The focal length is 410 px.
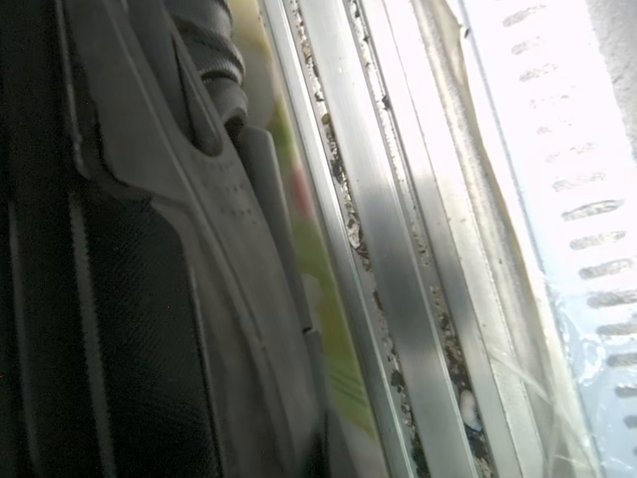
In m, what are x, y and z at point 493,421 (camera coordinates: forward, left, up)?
(0.194, -0.077, -0.074)

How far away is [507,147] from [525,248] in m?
0.040

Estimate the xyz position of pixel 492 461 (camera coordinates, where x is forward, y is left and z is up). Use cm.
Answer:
(19.7, -7.7, -9.2)

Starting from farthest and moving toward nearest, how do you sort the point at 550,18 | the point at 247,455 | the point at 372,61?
the point at 372,61, the point at 550,18, the point at 247,455

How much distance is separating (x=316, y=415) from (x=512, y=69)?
152 mm

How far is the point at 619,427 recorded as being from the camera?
17.5cm

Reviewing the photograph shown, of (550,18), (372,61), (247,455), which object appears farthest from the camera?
(372,61)

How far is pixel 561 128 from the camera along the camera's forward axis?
16.7cm

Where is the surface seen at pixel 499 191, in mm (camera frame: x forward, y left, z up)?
(179, -77, 20)

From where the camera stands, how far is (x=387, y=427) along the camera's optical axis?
0.707ft

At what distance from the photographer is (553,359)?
18.0 centimetres

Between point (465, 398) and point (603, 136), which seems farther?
point (465, 398)

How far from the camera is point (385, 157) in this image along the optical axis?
0.196 metres

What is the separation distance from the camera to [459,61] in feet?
0.579

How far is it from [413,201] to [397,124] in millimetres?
34

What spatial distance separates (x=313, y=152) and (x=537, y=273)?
0.371 feet

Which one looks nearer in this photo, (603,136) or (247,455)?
(247,455)

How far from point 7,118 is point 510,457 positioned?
0.216m

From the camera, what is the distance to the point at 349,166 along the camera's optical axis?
204mm

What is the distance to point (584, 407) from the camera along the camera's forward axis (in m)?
0.178

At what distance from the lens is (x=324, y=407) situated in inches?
3.62

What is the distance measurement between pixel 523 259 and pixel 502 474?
0.091m

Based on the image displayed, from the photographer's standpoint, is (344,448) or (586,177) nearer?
(344,448)
